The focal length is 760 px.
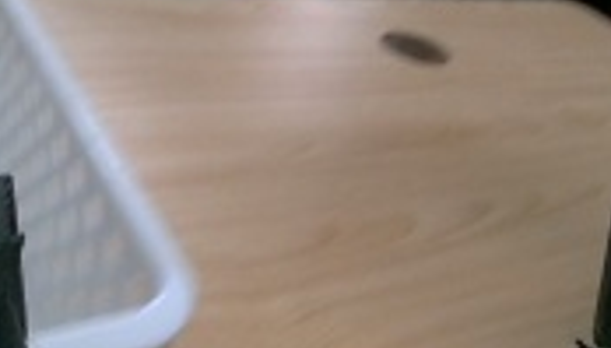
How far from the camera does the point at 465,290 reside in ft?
1.049

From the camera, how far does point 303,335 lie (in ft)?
0.891

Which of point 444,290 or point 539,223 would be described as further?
point 539,223

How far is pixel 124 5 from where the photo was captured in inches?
18.64

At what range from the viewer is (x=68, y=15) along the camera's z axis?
440 mm

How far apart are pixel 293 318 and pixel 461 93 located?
25.6 centimetres

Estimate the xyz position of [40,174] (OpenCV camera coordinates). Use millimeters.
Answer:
(-81, 0, 227)

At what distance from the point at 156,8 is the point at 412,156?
192 millimetres

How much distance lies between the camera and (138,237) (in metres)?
0.168

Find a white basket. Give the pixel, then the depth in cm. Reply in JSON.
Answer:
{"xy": [71, 212], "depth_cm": 20.4}

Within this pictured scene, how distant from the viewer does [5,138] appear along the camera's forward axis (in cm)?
26.0

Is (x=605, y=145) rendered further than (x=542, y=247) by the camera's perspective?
Yes

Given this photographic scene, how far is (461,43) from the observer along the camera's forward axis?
56.3 cm

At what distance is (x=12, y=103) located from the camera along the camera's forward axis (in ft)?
0.815

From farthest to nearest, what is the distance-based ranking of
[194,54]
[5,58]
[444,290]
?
1. [194,54]
2. [444,290]
3. [5,58]

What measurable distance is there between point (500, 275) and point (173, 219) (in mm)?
142

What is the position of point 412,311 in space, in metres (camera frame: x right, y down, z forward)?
(0.041, 0.054, 0.299)

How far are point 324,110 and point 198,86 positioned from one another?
0.230 ft
